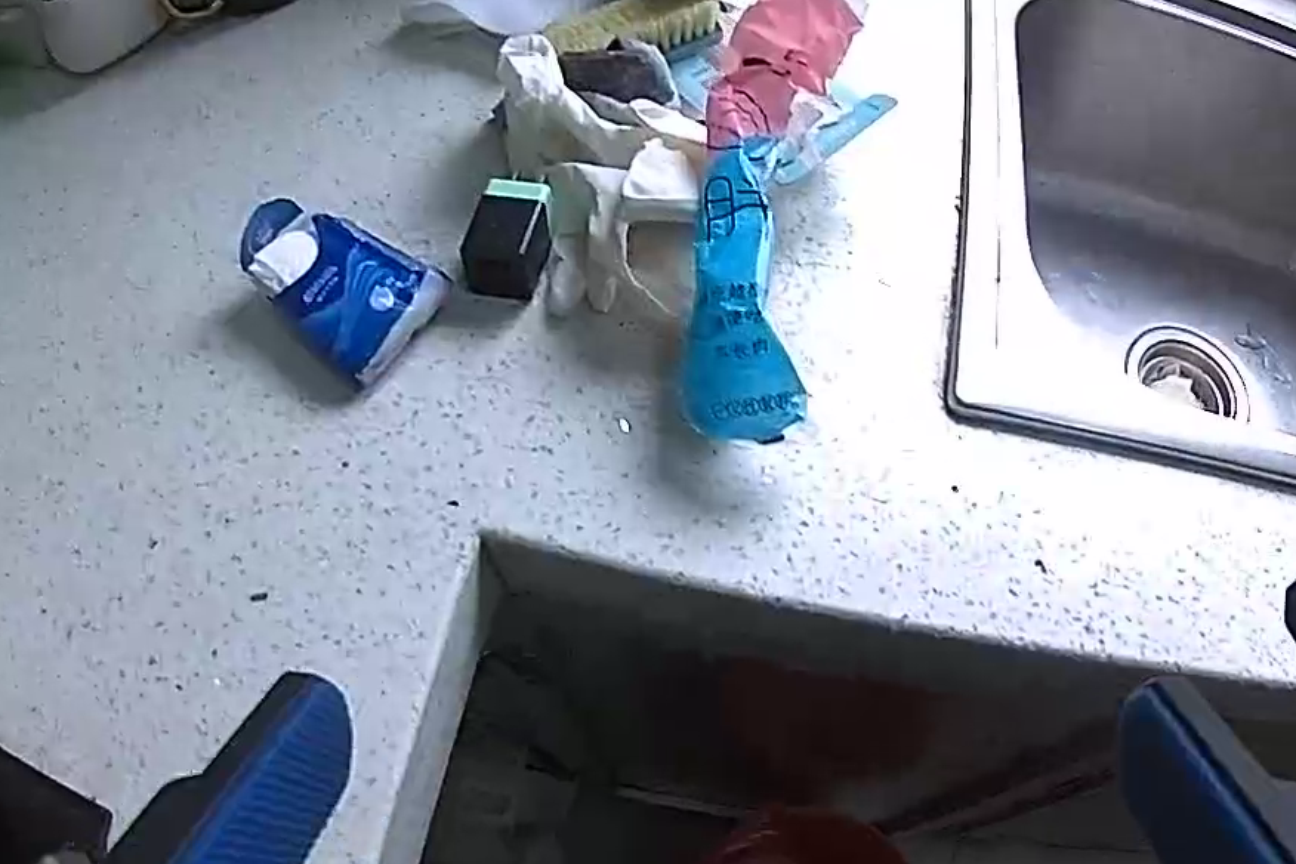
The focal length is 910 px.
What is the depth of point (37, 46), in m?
0.412
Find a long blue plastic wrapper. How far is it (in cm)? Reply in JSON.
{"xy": [733, 292], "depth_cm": 29.2}
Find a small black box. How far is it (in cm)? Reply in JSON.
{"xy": [506, 238], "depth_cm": 32.9}
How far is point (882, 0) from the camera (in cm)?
47.9
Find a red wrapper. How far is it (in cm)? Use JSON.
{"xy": [786, 31], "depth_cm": 32.9}
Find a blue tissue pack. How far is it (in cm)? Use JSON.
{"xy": [346, 292], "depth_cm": 31.7}
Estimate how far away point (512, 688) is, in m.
0.630
